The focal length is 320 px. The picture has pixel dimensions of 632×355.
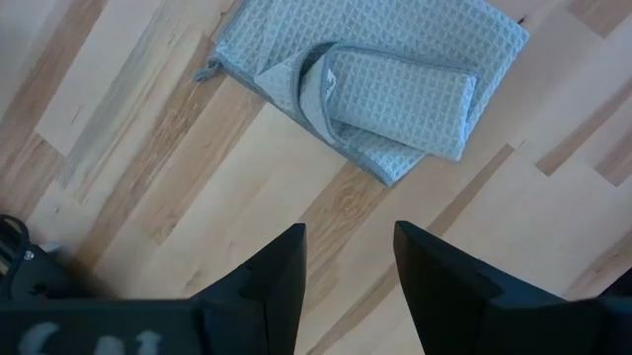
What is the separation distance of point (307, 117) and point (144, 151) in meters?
0.166

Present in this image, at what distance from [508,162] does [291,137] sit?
182 millimetres

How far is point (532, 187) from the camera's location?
10.22 inches

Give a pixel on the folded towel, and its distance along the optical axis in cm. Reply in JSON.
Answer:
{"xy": [396, 80], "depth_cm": 26.3}

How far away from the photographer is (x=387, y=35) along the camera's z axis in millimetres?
260

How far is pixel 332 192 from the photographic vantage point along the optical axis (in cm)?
28.5

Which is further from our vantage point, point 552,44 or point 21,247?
point 21,247

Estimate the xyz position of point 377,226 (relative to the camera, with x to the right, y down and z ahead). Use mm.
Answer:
(52, 40, 283)

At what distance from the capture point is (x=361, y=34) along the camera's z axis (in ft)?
0.864

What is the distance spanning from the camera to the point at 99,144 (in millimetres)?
312

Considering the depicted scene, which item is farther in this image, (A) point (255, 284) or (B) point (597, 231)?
(B) point (597, 231)

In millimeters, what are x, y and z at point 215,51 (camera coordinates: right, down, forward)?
(-91, -115, 282)

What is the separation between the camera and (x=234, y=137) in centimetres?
29.1

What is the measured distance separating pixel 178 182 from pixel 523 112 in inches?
12.12

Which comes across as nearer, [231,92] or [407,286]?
[407,286]

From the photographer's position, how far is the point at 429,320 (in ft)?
0.264

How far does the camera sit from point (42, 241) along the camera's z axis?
13.27 inches

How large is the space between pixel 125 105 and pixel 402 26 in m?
0.261
